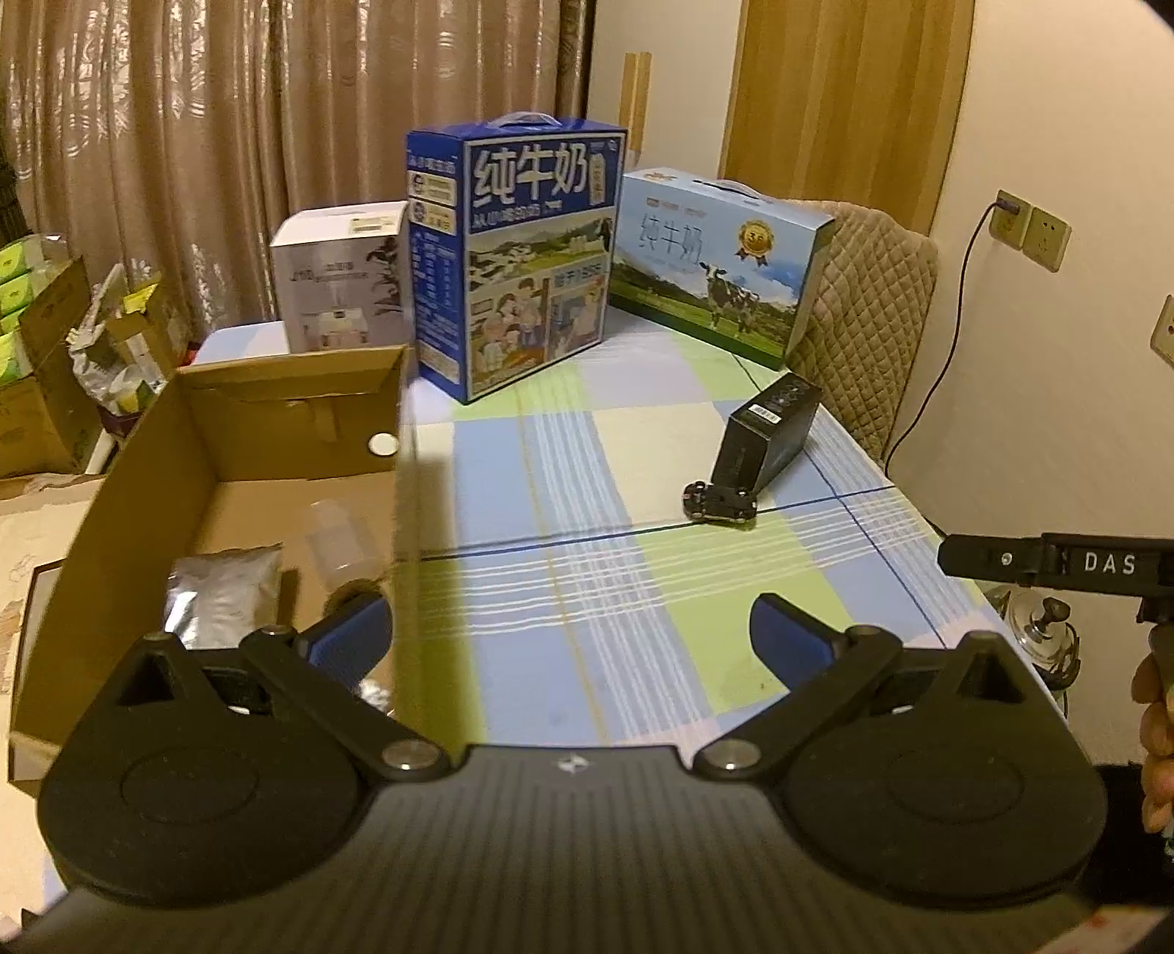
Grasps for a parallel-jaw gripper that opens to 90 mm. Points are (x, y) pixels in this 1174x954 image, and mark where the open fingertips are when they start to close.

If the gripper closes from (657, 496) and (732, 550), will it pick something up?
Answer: No

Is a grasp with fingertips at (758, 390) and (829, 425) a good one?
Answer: No

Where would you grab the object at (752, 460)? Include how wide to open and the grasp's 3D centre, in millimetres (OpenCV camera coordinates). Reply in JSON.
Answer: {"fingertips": [[725, 417], [795, 462]], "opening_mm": 83, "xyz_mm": [173, -23, 488]}

